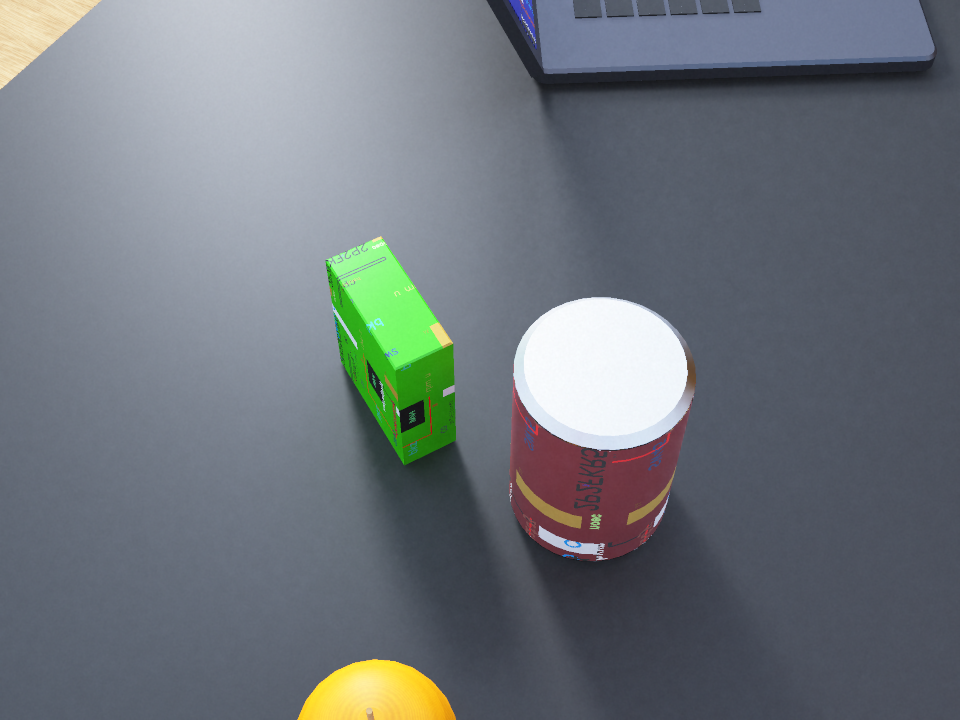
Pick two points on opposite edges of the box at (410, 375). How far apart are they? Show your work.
Real size ≈ 10.7 cm
Opposite edges: (337, 255), (451, 442)
Size in the image = √((451 − 337)² + (442 − 255)²) = 219 px
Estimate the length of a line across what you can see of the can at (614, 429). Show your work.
Real size ≈ 7.1 cm
Opposite edges: (511, 426), (684, 432)
Size in the image = √((684 − 511)² + (432 − 426)²) = 173 px
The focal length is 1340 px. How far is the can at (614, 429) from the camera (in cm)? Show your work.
Depth = focal length × real size ÷ size in the image = 1340 × 7.1 ÷ 173 = 55.0 cm
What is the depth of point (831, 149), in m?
0.753
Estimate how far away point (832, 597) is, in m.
0.603
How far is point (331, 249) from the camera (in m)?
0.713
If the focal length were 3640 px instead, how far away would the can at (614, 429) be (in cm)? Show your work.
Depth = focal length × real size ÷ size in the image = 3640 × 7.1 ÷ 173 = 149.4 cm
